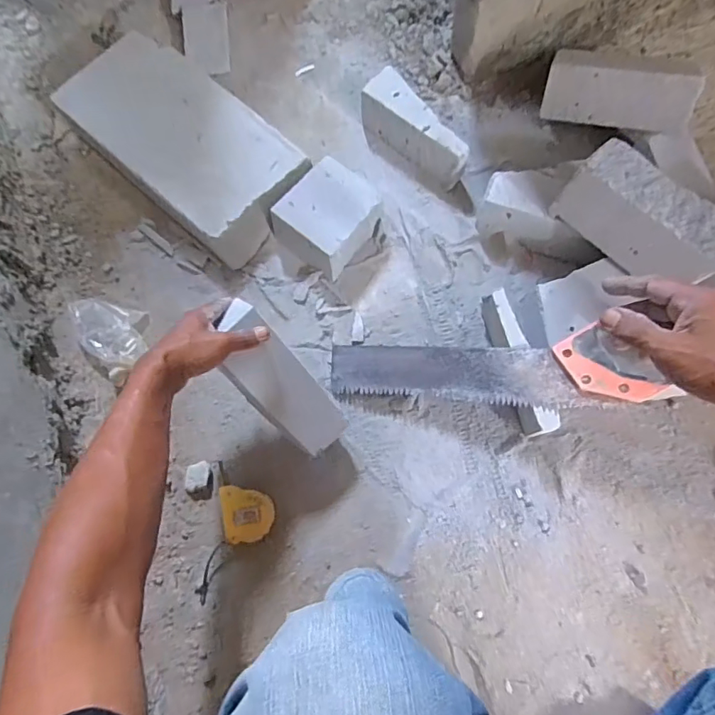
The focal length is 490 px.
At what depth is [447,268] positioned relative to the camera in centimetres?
77.1

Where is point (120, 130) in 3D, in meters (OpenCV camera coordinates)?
(-0.358, -0.342, 0.739)

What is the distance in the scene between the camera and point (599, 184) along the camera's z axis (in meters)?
0.614

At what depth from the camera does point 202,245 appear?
0.777 metres

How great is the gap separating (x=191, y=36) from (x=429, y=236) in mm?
556

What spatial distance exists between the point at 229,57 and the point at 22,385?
26.68 inches

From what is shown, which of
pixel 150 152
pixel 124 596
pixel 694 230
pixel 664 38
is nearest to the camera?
pixel 124 596

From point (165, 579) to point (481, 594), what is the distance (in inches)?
16.13

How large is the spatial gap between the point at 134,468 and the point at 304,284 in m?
0.451

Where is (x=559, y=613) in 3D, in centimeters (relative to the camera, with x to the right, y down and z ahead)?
(25.5, 32.5, 62.5)

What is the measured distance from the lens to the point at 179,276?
76.4 centimetres

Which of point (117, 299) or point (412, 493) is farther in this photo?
point (117, 299)

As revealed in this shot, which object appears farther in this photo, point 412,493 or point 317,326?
point 317,326

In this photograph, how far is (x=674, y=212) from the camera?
1.962 ft

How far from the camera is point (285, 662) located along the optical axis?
0.756 ft

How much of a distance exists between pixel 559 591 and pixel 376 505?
25.5 cm

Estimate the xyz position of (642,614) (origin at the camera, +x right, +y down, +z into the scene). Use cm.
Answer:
(35.5, 32.1, 61.9)

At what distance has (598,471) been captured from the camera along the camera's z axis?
67.6cm

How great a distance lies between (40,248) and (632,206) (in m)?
0.830

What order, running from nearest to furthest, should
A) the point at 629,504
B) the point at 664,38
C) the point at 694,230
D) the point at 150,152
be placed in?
the point at 694,230, the point at 629,504, the point at 150,152, the point at 664,38

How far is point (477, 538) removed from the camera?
25.52 inches

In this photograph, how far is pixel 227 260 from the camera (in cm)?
74.1

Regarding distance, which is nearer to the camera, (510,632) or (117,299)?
(510,632)
